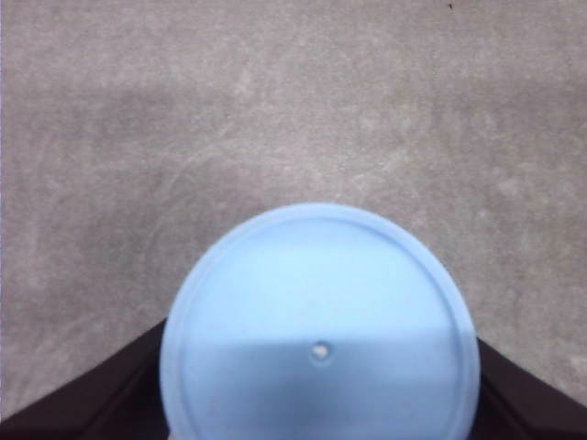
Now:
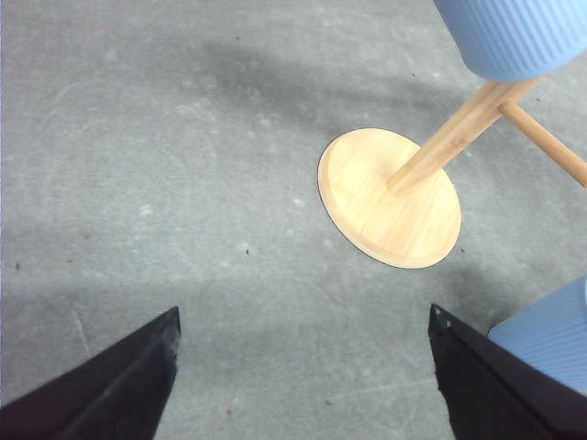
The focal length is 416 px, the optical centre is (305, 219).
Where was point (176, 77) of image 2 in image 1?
[350, 110]
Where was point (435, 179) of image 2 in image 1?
out of view
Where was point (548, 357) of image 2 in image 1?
out of view
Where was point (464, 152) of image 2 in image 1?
out of view
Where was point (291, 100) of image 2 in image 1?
[554, 123]
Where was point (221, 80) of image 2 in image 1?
[426, 101]
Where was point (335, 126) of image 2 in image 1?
out of view
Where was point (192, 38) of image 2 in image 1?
[373, 20]
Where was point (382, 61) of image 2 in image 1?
out of view
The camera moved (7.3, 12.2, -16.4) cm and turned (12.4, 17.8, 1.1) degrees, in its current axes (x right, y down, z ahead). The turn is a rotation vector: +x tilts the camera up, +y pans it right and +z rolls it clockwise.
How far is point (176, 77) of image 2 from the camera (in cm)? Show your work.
In image 1: (350, 110)
Lens distortion: small
With the camera's turn undone = (350, 110) rotated by (-12.4, -17.8, -1.1) degrees = (218, 203)
Disparity in y = 203 - 77 = 126 px
Pixels from centre = 203 - 219 = -16 px
Depth = (focal length * move down - pixels from centre * move ahead) / disparity = (416 * 12.2 - (-16) * (-16.4)) / 126 = (5075.2 - 262.4) / 126 = 4812.8 / 126 = 38.2 cm
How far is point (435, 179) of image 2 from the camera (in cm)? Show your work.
In image 1: out of view, so can't triangulate
Depth by eye ≈ 42.4 cm
